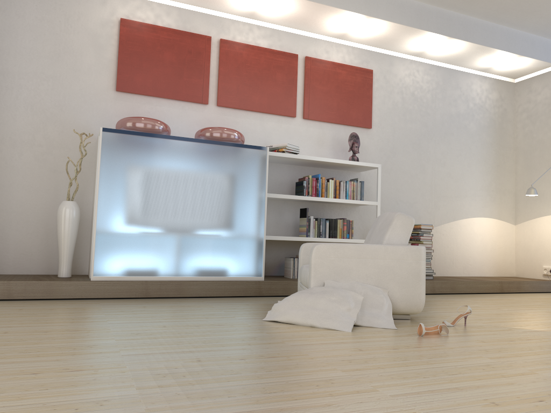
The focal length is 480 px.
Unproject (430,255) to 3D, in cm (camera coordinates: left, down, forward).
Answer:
(-198, 63, 608)

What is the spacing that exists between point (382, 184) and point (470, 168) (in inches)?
62.5

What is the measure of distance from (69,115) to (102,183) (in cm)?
106

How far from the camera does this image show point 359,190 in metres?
5.77

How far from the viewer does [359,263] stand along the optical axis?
11.8ft

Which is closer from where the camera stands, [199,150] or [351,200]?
[199,150]

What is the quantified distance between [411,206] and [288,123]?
211 cm

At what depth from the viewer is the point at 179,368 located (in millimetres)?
2107

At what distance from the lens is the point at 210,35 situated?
5.54 m

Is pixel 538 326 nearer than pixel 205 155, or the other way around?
pixel 538 326

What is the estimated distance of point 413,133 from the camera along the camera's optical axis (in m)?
6.63

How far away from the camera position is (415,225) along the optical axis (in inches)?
242

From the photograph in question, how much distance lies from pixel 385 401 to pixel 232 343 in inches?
43.6

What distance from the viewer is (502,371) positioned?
2.26 metres

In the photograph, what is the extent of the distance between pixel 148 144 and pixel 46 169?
114cm

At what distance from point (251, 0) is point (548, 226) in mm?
5119

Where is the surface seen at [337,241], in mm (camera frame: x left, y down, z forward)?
(-722, 409, 5540)

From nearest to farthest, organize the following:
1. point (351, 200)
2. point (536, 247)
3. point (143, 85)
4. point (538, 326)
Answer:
point (538, 326)
point (143, 85)
point (351, 200)
point (536, 247)

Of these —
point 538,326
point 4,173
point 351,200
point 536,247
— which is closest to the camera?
point 538,326

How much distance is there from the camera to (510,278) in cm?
671

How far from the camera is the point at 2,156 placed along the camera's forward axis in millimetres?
4638

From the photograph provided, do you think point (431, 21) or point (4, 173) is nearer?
point (4, 173)

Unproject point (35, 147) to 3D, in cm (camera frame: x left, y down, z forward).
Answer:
(239, -59, 476)
